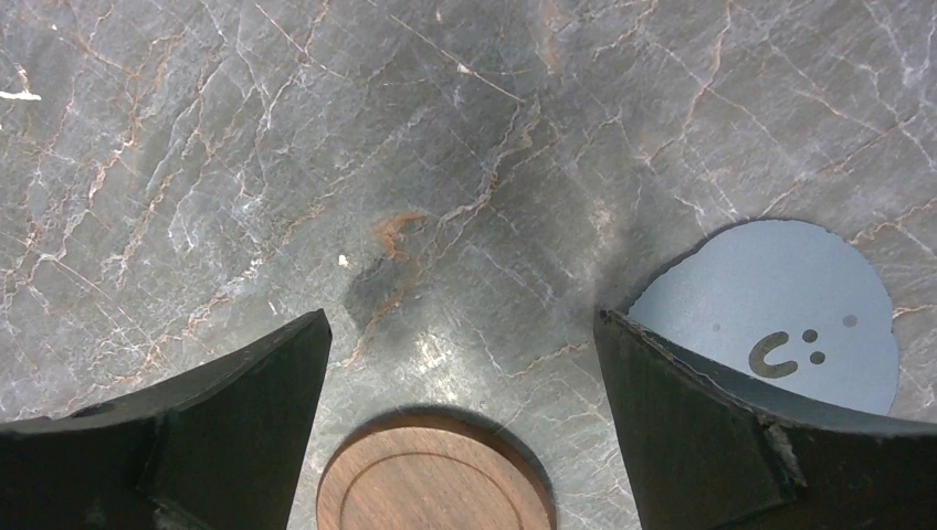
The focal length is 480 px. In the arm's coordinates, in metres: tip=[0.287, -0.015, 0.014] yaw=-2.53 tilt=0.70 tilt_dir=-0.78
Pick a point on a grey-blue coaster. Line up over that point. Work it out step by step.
Grey-blue coaster: at (772, 303)
Where the gripper would land: (465, 311)
Offset right in the image ≈ 0.094 m
Offset up in the image ≈ 0.006 m
Image right, in the arm's axes = (cos(yaw), sin(yaw)) = (cos(-2.53), sin(-2.53)) = (-0.819, -0.574)
Image up, in the arm's axes = (-sin(yaw), cos(yaw)) = (0.574, -0.819)
Move = offset right × image right + offset up × image up = 0.094 × (-0.819, -0.574) + 0.006 × (0.574, -0.819) = (-0.074, -0.059) m
Target = tip + move = (0.287, -0.015) + (-0.074, -0.059) = (0.213, -0.074) m
Length of the move = √((-0.074)² + (-0.059)²) = 0.095 m
Lined up to begin with (within 0.02 m)? 0.095 ≥ 0.02, so no
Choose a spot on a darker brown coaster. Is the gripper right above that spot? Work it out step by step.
Darker brown coaster: at (424, 472)
Where the gripper would land: (465, 311)
Offset right in the image ≈ -0.014 m
Offset up in the image ≈ -0.058 m
Image right, in the arm's axes = (cos(yaw), sin(yaw)) = (cos(-2.53), sin(-2.53)) = (-0.819, -0.574)
Image up, in the arm's axes = (-sin(yaw), cos(yaw)) = (0.574, -0.819)
Move = offset right × image right + offset up × image up = -0.014 × (-0.819, -0.574) + (-0.058) × (0.574, -0.819) = (-0.022, 0.056) m
Target = tip + move = (0.287, -0.015) + (-0.022, 0.056) = (0.265, 0.041) m
Length of the move = √((-0.022)² + 0.056²) = 0.060 m
Lined up (within 0.02 m)? 0.060 ≥ 0.02, so no
